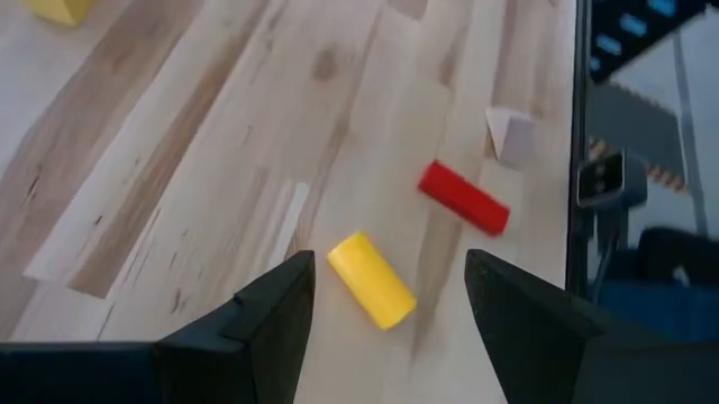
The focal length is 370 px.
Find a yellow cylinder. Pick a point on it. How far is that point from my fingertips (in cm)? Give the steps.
Where the fingertips would meet: pixel (395, 268), depth: about 11.0 cm
Yellow cylinder: pixel (385, 297), depth: about 22.7 cm
Forward = object depth - fingertip depth = 22.7 - 11.0 = 11.7 cm
Right of the fingertips: about 0.5 cm
Down from the fingertips: about 3.9 cm
Straight-line distance = sqrt(forward^2 + right^2 + down^2) = sqrt(11.7^2 + 0.5^2 + 3.9^2) = 12.3 cm
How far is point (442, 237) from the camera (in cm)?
28.2
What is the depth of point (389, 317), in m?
0.225
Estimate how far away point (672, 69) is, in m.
1.966
